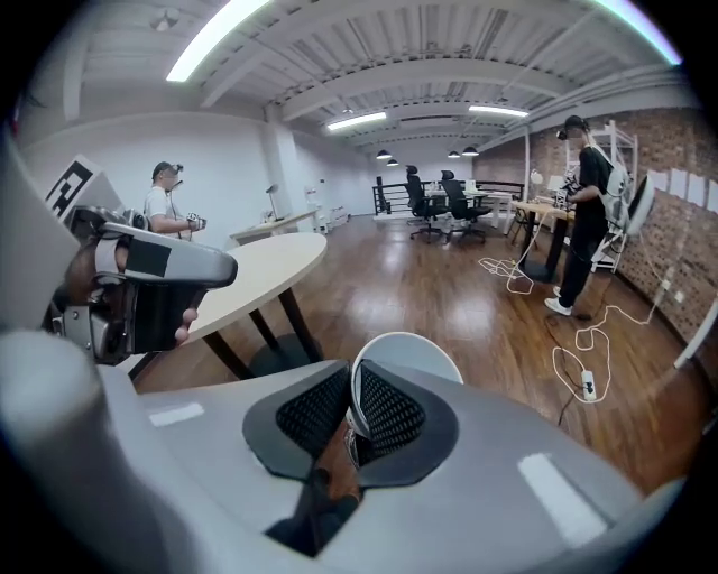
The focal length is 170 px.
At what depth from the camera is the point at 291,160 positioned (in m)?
2.584

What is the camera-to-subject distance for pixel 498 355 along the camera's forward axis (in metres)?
0.789

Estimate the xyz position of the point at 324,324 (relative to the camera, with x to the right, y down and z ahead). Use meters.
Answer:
(-0.283, 0.348, 1.293)

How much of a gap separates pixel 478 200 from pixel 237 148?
3.794 meters

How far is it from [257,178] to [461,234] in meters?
3.499

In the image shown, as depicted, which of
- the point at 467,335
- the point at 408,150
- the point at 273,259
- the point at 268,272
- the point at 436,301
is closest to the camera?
the point at 268,272

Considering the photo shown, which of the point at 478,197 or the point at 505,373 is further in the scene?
the point at 478,197

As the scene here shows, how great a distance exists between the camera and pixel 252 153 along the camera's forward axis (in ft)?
6.720

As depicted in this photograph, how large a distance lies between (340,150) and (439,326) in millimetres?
5806

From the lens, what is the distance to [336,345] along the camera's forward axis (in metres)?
1.094

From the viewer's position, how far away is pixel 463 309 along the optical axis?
117.1 centimetres

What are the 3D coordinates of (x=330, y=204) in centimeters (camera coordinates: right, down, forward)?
(-82.0, -206.6, 432.5)

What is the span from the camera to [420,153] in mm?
4808

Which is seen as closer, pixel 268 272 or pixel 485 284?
pixel 268 272

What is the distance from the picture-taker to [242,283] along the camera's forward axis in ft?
1.501

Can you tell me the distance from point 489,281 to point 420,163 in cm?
549.1

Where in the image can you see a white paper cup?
[417, 358]

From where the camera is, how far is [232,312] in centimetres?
32.2
